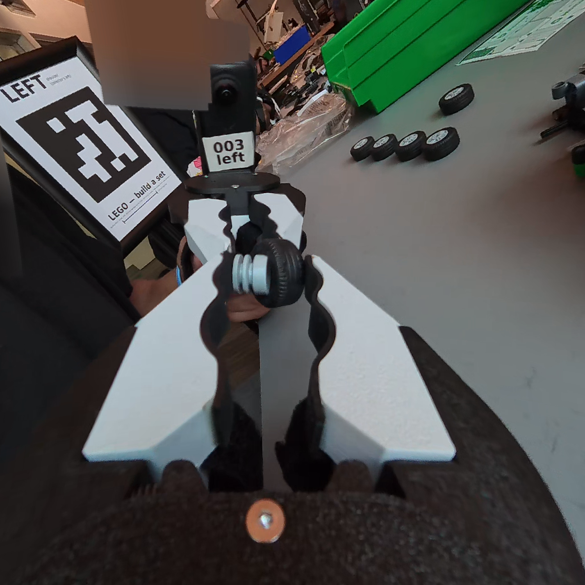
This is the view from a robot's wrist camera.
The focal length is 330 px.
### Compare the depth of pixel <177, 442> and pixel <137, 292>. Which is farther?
pixel <137, 292>

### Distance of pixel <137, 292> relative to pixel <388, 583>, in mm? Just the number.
452

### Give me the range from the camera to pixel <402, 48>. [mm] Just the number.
438

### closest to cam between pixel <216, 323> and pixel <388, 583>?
pixel <388, 583>

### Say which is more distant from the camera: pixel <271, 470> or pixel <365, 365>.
pixel <271, 470>

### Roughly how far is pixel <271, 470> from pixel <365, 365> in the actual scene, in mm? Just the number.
138

